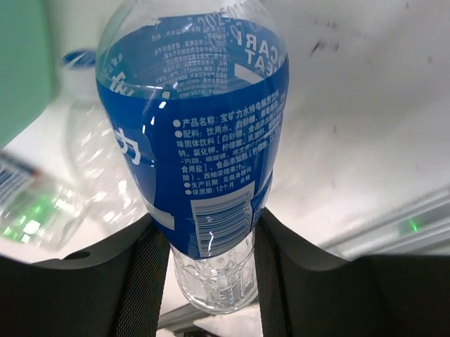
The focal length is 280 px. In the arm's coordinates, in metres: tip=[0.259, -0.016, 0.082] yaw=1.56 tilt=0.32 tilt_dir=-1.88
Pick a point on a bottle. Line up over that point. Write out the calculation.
Bottle: pixel (43, 210)
Spot straight below the gripper: (249, 123)
Gap right in the picture ≈ -0.233 m
Gap up in the picture ≈ -0.148 m
Picture right, in the arm's axes = (cos(yaw), sin(yaw)) = (cos(1.56), sin(1.56)) = (0.011, 1.000)
Picture up, in the arm's axes = (-sin(yaw), cos(yaw)) = (-1.000, 0.011)
Move = gap right × picture right + gap up × picture up = -0.233 × (0.011, 1.000) + (-0.148) × (-1.000, 0.011) = (0.145, -0.235) m
Target = tip + move = (0.259, -0.016) + (0.145, -0.235) = (0.404, -0.251) m
Length of the move = √(0.145² + (-0.235)²) = 0.276 m
Lined up already (within 0.02 m)? 0.276 ≥ 0.02, so no
